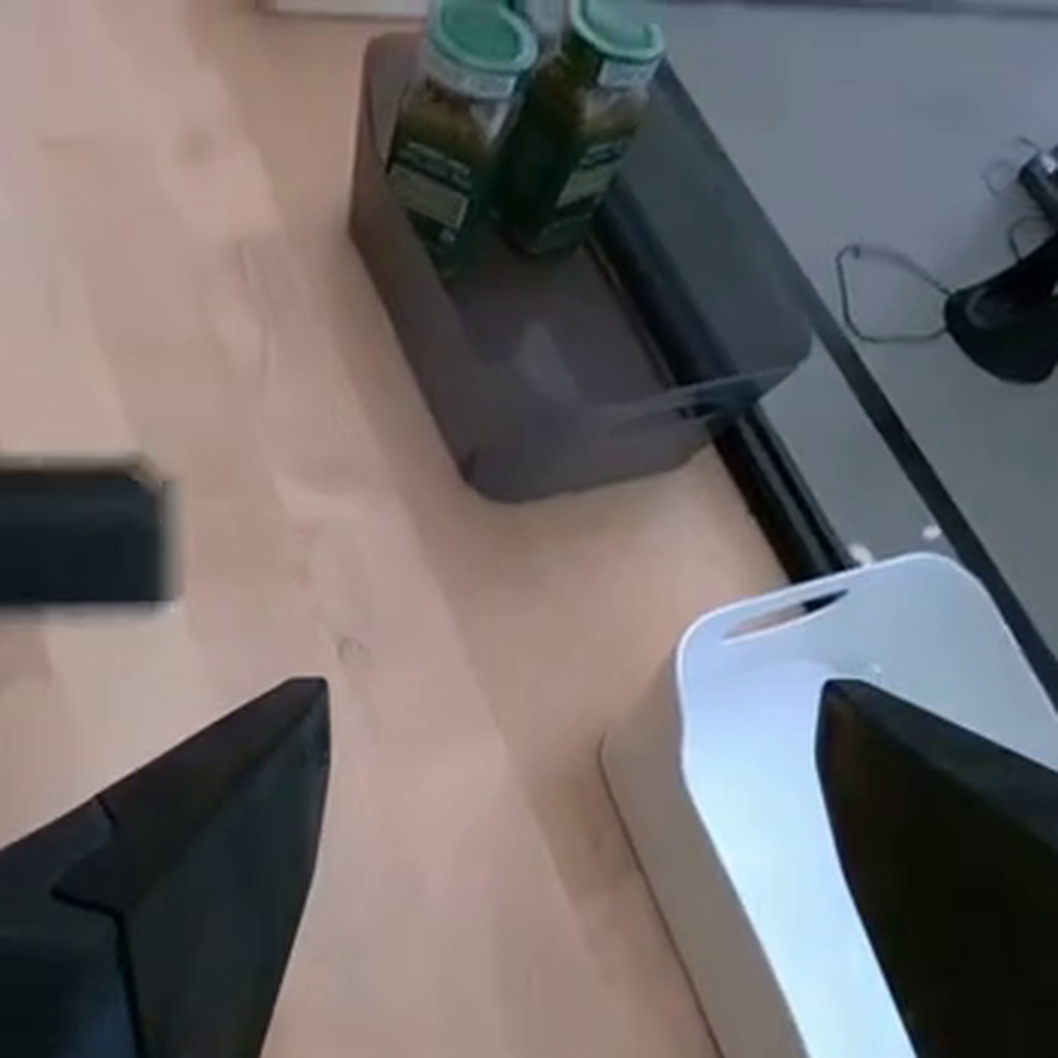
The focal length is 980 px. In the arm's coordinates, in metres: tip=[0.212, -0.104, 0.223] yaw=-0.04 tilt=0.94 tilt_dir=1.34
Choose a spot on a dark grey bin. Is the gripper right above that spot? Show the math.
Dark grey bin: at (590, 359)
Going straight down, the gripper lands at: (326, 986)
Offset right in the picture ~ 0.101 m
Offset up in the picture ~ 0.275 m
Picture right, in the arm's axes = (cos(yaw), sin(yaw)) = (cos(-0.04), sin(-0.04)) = (0.999, -0.040)
Picture up, in the arm's axes = (-sin(yaw), cos(yaw)) = (0.040, 0.999)
Move = offset right * picture right + offset up * picture up = 0.101 * (0.999, -0.040) + 0.275 * (0.040, 0.999) = (0.112, 0.271) m
Goal = tip + move = (0.212, -0.104) + (0.112, 0.271) = (0.324, 0.167) m
Length of the move = sqrt(0.112**2 + 0.271**2) = 0.293 m
Lined up (within 0.02 m)? 0.293 >= 0.02, so no
